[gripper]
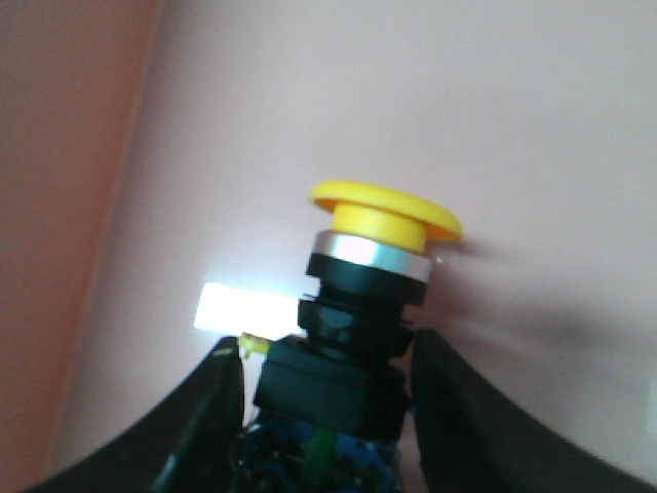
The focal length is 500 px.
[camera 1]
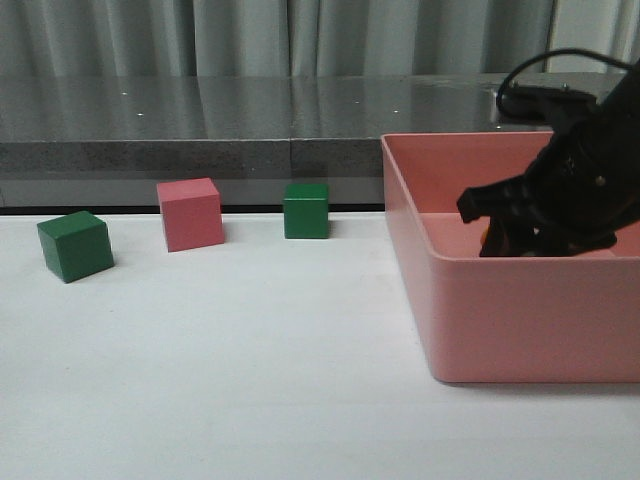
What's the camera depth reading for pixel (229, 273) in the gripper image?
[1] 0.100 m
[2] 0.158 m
2

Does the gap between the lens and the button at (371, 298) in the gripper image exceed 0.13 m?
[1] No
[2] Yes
1

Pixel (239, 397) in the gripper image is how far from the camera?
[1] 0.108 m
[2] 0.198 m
1

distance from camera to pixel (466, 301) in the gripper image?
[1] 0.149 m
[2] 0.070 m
1

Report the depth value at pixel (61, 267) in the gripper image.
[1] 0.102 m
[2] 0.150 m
2

